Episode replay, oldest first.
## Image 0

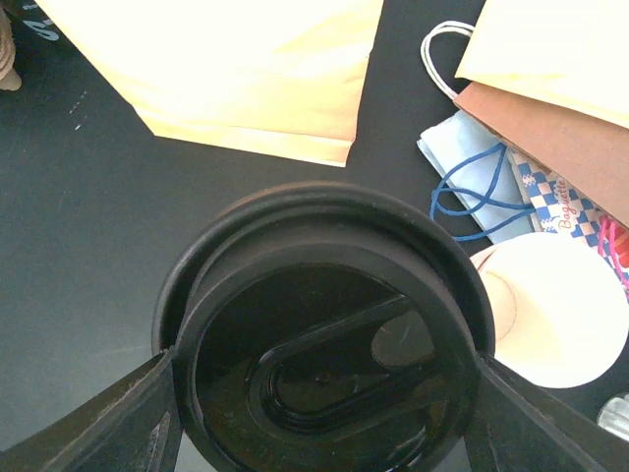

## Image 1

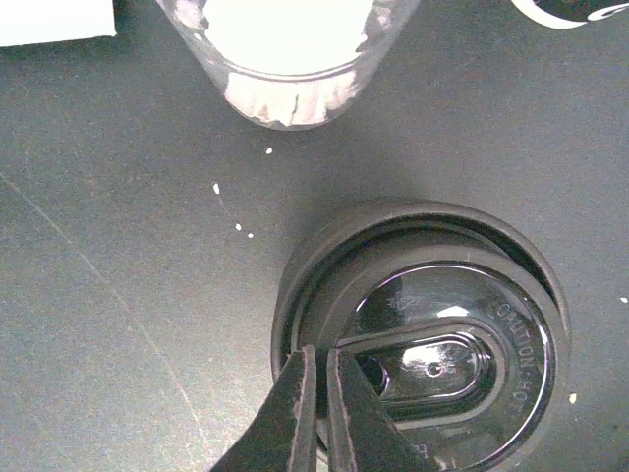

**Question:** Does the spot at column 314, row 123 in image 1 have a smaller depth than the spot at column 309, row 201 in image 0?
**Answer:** No

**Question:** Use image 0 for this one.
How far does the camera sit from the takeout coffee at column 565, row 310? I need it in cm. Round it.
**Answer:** 22

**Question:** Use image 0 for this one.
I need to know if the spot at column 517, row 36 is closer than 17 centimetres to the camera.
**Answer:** No

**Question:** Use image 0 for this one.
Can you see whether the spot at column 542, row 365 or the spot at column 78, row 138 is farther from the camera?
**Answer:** spot at column 78, row 138

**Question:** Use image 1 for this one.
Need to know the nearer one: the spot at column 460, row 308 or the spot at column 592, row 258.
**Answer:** spot at column 460, row 308

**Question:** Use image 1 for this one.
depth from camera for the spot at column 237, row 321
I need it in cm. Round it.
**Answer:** 19

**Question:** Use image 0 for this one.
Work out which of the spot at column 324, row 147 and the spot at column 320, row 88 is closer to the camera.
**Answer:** spot at column 320, row 88

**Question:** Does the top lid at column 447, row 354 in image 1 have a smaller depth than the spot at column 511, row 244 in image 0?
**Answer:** Yes

